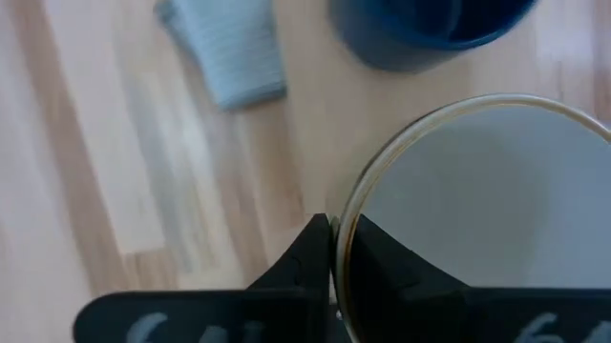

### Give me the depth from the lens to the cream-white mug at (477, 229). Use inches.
4.7 inches

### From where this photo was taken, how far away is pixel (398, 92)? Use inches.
9.4 inches

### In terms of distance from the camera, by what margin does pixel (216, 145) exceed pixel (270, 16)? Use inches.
1.5 inches

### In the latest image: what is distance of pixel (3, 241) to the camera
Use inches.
10.4 inches

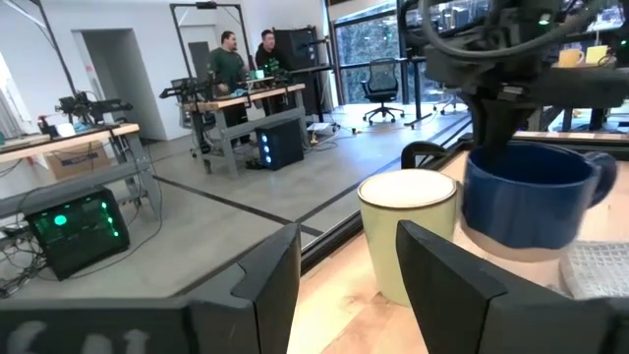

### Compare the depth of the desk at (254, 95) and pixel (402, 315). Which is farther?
the desk at (254, 95)

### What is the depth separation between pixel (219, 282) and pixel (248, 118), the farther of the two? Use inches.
137.4 inches

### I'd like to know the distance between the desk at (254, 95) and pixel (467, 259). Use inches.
128.5 inches

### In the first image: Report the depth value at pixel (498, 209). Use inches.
4.7 inches

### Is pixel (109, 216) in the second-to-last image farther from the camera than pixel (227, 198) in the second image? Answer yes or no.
no

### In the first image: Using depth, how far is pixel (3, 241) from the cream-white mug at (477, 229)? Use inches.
14.3 inches

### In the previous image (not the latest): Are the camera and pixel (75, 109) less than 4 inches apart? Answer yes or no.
no

